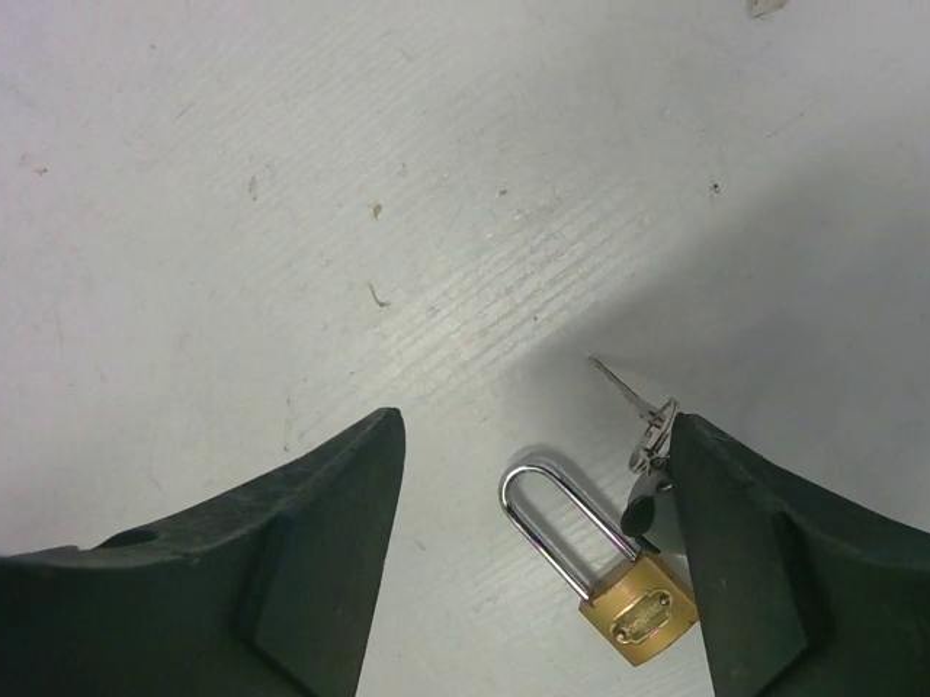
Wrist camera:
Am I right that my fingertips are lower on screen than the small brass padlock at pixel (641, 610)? no
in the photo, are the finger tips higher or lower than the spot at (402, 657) higher
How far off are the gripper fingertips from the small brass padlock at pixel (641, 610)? approx 8.5cm
